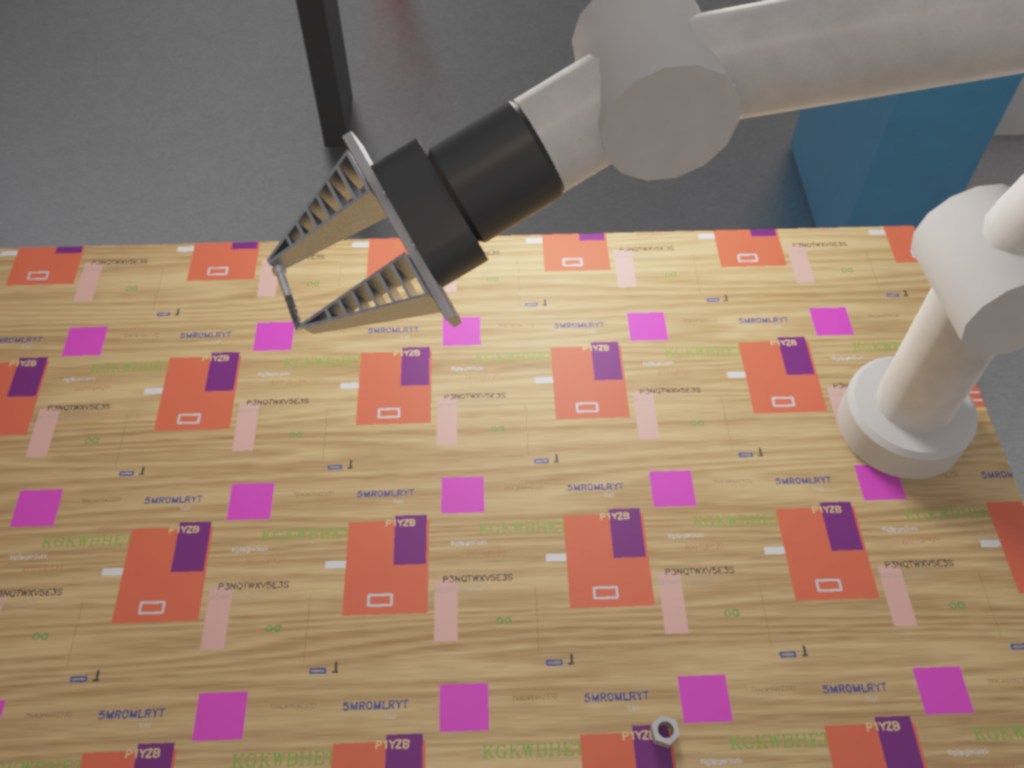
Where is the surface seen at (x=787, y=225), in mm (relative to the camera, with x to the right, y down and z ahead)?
(620, -357, 2146)

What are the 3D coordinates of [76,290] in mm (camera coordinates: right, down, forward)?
(-378, -81, 826)

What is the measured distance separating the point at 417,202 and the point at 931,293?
1.149 feet

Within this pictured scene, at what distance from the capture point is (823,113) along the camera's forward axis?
6.800 ft

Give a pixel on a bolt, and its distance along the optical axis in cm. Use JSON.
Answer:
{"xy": [286, 291], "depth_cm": 52.0}

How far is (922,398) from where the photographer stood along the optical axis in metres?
0.669

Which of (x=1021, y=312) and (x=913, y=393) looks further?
(x=913, y=393)

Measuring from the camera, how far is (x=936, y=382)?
652 millimetres

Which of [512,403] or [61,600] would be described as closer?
[61,600]

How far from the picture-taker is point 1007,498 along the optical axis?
708 mm

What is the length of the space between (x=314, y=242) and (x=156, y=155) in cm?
196.4

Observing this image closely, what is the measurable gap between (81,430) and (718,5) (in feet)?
7.801

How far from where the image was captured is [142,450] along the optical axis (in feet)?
2.398

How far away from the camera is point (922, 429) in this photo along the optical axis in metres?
0.695

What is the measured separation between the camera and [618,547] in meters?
0.684

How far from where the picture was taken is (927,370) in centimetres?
65.0

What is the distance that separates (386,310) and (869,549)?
402 millimetres

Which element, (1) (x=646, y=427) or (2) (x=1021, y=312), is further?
(1) (x=646, y=427)
